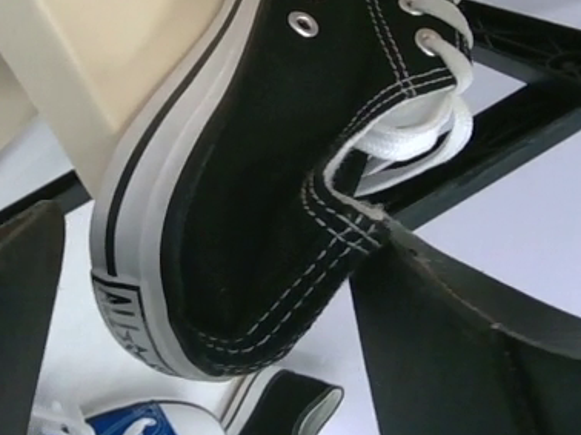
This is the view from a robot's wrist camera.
from the fingertips, is the black shoe at x=295, y=96 under 3 inches away
Answer yes or no. -> Yes
